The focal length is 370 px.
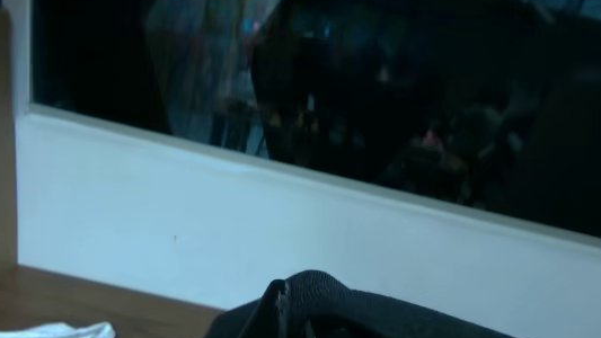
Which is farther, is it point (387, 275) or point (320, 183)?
point (387, 275)

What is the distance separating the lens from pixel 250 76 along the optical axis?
0.738 metres

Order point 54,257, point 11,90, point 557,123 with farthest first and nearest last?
1. point 54,257
2. point 557,123
3. point 11,90

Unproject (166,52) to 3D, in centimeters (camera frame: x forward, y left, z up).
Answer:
(72.6, 26.8, 23.3)

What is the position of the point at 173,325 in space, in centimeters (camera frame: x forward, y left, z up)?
(80.0, 28.1, -34.4)

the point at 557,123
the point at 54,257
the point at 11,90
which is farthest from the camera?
the point at 54,257

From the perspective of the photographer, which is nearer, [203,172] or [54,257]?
[203,172]

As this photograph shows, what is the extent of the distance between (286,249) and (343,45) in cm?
44.8

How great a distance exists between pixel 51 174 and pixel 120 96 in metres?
0.225

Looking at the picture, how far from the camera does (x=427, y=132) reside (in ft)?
2.516

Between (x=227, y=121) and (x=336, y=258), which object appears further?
(x=336, y=258)

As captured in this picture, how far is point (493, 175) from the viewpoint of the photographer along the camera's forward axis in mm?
796

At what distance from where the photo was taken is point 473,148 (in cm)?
77.7

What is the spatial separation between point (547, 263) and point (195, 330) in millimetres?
801

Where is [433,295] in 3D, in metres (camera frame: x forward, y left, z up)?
(0.855, -0.310, -0.296)

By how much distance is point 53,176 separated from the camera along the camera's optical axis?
769mm

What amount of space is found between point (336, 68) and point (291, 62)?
0.090 m

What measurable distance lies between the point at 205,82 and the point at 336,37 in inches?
10.90

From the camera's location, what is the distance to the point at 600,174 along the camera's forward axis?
79.0 cm

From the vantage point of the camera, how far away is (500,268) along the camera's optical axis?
82.8cm

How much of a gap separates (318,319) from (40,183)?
90.2cm

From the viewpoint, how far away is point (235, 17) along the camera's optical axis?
704mm

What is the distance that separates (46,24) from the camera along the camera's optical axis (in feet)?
2.329
